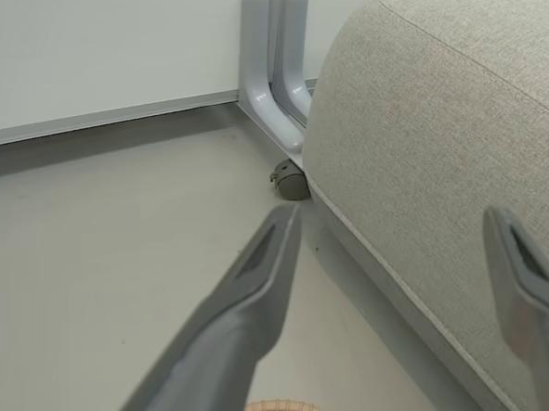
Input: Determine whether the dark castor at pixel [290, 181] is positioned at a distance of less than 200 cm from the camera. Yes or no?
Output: yes
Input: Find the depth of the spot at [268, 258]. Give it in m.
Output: Estimated at 0.090 m.
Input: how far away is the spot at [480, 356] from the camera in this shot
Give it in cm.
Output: It's about 36.0 cm away.
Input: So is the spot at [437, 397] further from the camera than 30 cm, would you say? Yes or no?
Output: yes
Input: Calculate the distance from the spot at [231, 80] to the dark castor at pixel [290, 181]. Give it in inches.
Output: Looks like 7.4 in.
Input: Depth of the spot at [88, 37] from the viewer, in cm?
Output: Close to 59.0 cm.
